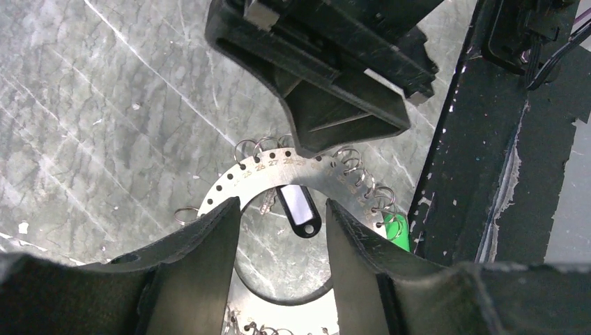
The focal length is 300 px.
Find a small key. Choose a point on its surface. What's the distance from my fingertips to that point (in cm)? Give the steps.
Where the fingertips would meet: pixel (282, 204), depth ≈ 14.9 cm
Small key: pixel (272, 193), depth ≈ 22.7 cm
Forward = object depth − fingertip depth = 22.7 − 14.9 = 7.8 cm
Right of the fingertips ≈ -1.1 cm
Down from the fingertips ≈ 0.1 cm
Straight-line distance = √(forward² + right² + down²) = √(7.8² + (-1.1)² + 0.1²) = 7.9 cm
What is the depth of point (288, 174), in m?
0.228
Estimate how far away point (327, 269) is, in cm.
22.5
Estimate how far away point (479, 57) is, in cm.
25.9
